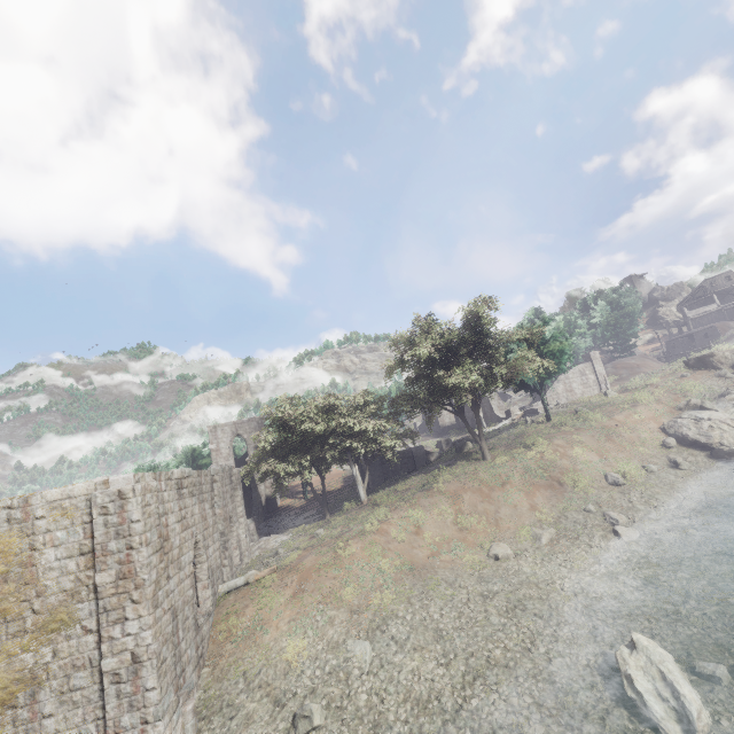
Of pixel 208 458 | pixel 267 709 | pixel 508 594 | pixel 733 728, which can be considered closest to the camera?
pixel 733 728

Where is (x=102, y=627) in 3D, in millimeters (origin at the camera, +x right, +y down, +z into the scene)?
(-7214, 7120, 10016)

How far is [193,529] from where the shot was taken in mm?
15609

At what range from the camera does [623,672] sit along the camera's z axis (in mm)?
10508

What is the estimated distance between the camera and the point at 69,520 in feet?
35.5

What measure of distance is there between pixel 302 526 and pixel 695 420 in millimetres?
30829

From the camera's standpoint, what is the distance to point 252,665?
13.6 m

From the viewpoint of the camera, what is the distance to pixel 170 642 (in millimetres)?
11000

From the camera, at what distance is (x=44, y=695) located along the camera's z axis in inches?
382

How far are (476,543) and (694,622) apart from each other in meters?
9.11

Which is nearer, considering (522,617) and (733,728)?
(733,728)

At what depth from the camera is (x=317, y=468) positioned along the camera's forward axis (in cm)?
2936

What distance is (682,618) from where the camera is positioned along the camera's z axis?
12.7m

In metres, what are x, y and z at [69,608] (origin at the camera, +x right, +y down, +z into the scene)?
(-8.32, 6.75, 10.27)

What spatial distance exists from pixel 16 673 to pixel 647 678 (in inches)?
672

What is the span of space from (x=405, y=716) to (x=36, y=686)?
10.2 meters

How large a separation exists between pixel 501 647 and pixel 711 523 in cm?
1377

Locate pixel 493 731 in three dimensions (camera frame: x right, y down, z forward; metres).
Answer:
(3.46, 9.95, 10.03)

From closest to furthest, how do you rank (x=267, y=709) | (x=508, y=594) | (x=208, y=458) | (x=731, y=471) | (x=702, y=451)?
(x=267, y=709) → (x=508, y=594) → (x=731, y=471) → (x=702, y=451) → (x=208, y=458)

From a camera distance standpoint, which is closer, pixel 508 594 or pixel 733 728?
pixel 733 728

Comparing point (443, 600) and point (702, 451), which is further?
point (702, 451)

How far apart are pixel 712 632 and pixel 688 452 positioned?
1764 cm

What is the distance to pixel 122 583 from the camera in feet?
34.0
